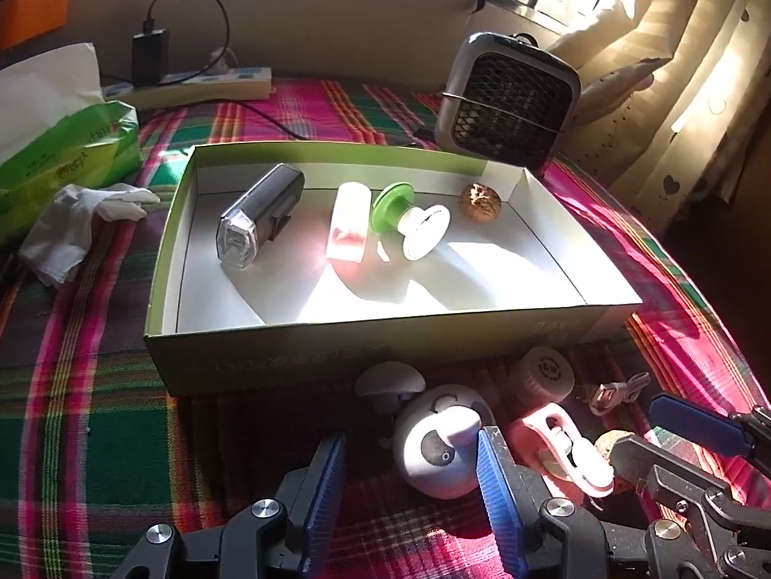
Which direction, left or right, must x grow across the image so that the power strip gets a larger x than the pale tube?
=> left
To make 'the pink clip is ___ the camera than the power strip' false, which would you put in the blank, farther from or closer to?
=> farther from
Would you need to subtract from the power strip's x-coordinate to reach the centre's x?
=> no
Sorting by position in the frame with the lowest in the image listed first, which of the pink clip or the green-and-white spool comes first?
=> the pink clip
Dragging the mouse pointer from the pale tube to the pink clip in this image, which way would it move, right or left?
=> right
